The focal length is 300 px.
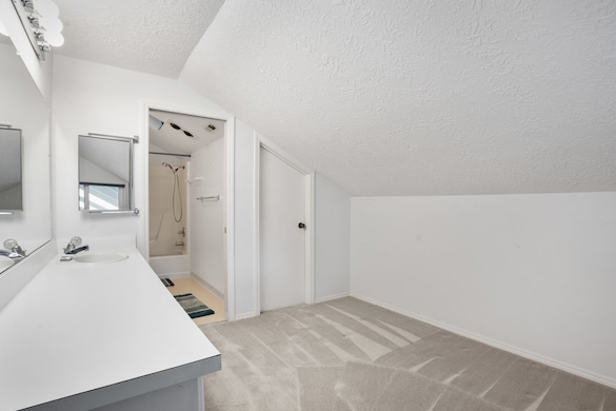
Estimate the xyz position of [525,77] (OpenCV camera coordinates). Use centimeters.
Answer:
(94, -55, 129)

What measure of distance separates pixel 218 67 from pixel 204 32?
0.30 metres

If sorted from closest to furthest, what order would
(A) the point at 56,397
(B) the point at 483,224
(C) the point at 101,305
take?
1. (A) the point at 56,397
2. (C) the point at 101,305
3. (B) the point at 483,224

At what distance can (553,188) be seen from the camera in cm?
192

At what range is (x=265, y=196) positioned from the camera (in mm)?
3092

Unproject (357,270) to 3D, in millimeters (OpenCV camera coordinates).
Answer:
(574, 747, 3475)

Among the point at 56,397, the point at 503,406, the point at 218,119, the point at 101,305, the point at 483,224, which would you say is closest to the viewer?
the point at 56,397

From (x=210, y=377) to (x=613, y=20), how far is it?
248 cm

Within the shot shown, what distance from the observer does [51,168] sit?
210cm

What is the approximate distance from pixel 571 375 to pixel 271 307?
237 cm

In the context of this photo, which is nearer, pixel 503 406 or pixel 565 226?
pixel 503 406

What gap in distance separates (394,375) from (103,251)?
216cm

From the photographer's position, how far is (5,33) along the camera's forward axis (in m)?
1.08

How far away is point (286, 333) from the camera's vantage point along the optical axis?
250 cm

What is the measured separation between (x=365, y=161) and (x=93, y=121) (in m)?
2.10

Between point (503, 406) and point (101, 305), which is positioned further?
point (503, 406)

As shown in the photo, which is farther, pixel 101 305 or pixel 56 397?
pixel 101 305

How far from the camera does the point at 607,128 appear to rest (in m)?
1.35

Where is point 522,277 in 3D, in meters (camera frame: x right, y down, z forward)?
(1.53, 0.52, 2.11)

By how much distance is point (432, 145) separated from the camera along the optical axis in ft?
6.50

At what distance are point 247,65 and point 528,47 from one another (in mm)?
1559

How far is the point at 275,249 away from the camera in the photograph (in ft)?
10.3

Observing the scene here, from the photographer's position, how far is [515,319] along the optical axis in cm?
214
